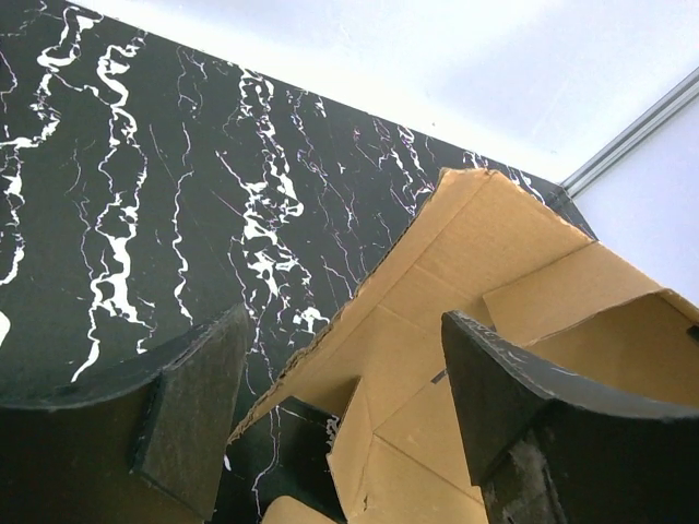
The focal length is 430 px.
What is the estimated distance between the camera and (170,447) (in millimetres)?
87

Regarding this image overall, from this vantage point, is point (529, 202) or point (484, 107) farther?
point (484, 107)

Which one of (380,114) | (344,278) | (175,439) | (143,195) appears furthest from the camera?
(380,114)

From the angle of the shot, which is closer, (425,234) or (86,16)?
(425,234)

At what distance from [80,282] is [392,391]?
0.637ft

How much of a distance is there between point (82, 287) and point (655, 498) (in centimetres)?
27.3

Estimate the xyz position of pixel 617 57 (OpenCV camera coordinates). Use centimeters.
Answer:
(38.7, -30.3, 61.1)

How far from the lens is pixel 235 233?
32.5 cm

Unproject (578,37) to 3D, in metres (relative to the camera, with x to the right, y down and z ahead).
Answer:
(0.307, -0.308, 0.568)

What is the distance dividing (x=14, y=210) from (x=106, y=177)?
61 mm

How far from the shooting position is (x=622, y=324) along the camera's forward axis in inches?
7.40

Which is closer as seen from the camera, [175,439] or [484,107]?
[175,439]

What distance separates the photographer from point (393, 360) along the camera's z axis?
241 millimetres

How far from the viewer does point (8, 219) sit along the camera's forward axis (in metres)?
0.245

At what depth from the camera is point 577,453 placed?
0.207ft

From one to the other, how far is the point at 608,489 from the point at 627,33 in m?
0.720

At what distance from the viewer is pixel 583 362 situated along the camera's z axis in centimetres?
20.3

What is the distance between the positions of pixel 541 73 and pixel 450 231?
53.8 cm

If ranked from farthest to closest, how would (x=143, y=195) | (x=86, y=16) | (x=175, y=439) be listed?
(x=86, y=16) → (x=143, y=195) → (x=175, y=439)

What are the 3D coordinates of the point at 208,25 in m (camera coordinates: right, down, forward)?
(-0.153, -0.258, 0.452)

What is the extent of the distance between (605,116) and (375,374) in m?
0.693

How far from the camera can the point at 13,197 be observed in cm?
25.5

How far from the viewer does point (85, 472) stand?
6.1cm
